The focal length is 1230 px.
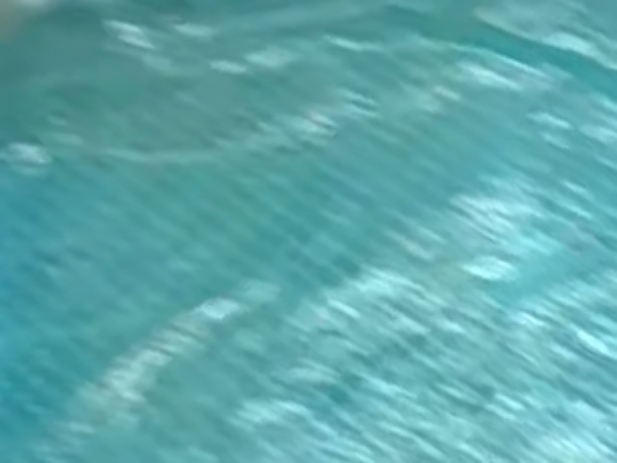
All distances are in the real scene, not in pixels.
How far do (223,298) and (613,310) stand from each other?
0.189 m

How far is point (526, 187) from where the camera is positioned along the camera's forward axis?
59.4 cm

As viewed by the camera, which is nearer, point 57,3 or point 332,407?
point 332,407

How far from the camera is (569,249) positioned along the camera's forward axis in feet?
1.857

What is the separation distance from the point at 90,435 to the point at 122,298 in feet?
0.271

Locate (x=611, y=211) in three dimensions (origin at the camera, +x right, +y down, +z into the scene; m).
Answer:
(0.143, -0.010, 0.571)

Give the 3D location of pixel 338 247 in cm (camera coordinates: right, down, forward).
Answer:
(1.6, 0.8, 60.3)

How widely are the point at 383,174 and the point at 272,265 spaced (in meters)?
0.072

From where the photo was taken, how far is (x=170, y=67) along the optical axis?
2.224 ft

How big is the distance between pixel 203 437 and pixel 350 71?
210mm

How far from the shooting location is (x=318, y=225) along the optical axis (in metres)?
0.606

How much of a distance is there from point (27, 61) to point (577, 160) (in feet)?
0.971

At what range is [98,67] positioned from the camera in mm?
695

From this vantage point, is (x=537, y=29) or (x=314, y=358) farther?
(x=537, y=29)

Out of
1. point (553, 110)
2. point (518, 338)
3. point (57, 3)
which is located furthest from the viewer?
point (57, 3)

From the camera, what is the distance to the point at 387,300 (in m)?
0.573

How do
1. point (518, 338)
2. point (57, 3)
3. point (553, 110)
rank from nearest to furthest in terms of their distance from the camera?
point (518, 338)
point (553, 110)
point (57, 3)

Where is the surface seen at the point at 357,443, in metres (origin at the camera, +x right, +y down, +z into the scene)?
(0.022, 0.095, 0.552)

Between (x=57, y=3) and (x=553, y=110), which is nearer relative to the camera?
(x=553, y=110)

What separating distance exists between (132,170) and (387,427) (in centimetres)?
20.3

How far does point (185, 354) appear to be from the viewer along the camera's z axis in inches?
23.51

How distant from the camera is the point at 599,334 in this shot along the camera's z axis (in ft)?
1.777

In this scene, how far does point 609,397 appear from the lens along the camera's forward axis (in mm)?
522
